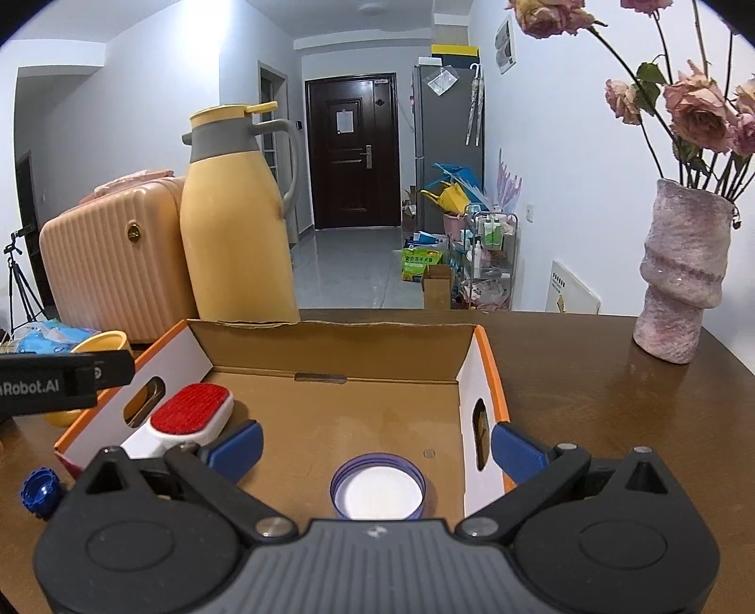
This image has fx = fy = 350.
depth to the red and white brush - 25 centimeters
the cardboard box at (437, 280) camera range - 202 centimeters
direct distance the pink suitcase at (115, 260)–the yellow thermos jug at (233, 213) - 20 centimeters
